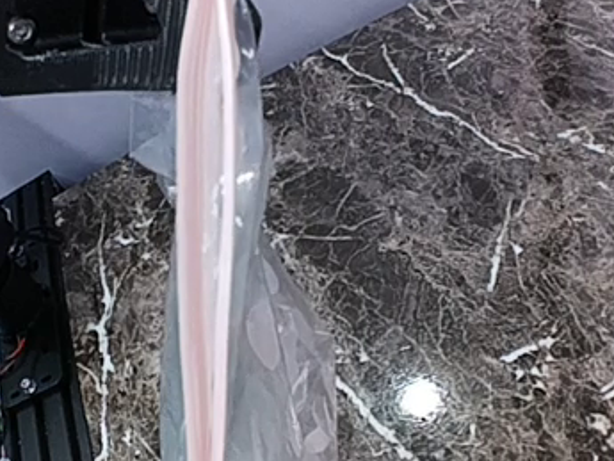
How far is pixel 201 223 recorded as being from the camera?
8.3cm

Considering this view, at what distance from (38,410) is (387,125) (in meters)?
0.40

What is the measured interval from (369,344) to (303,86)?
1.033 ft

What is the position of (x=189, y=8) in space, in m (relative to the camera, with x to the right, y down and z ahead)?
(-0.019, -0.038, 0.098)

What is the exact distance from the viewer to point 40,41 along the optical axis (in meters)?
0.14

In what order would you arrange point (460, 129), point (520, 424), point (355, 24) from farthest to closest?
1. point (355, 24)
2. point (460, 129)
3. point (520, 424)

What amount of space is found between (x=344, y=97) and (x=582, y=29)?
0.26 m

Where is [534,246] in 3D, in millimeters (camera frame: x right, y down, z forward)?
(170, 10, 433)

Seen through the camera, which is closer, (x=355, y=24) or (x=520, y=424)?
(x=520, y=424)

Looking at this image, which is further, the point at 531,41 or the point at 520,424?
the point at 531,41

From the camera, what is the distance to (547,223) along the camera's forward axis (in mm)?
442

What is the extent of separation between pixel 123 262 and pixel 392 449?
0.31 meters

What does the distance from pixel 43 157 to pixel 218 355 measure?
2.211ft

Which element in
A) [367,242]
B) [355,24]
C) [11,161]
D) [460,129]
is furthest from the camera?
[355,24]

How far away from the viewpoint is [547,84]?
53.2 cm

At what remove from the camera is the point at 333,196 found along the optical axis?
0.52 m

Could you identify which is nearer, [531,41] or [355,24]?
[531,41]

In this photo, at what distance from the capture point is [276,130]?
1.972 feet

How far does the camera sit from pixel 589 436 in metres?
0.34

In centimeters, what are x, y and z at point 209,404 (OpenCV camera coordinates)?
(-1.3, 2.4, 8.0)

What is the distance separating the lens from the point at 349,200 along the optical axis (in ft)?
1.69

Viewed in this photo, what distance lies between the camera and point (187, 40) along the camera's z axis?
9.5 centimetres

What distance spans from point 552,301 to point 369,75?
0.31 meters
